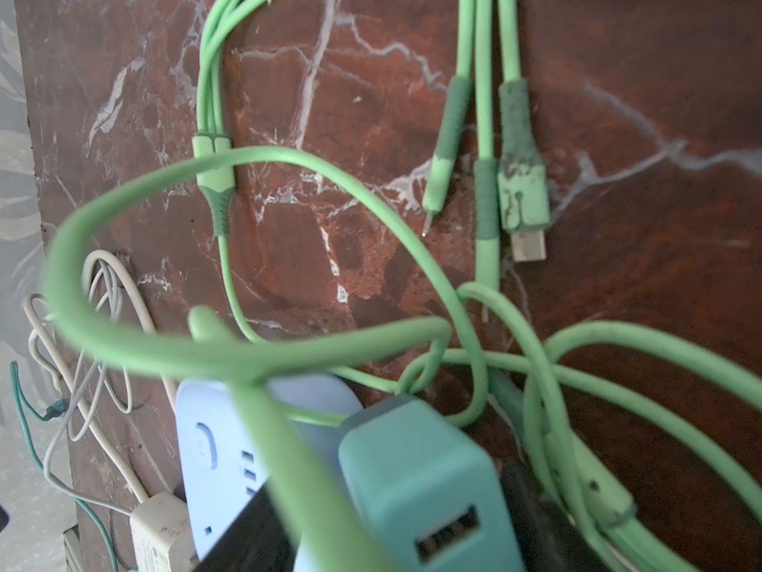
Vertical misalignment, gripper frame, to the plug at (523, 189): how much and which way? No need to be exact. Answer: Up by 66 millimeters
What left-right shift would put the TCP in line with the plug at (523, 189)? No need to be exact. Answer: Right by 31 millimeters
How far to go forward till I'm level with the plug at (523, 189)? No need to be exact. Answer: 20 millimeters
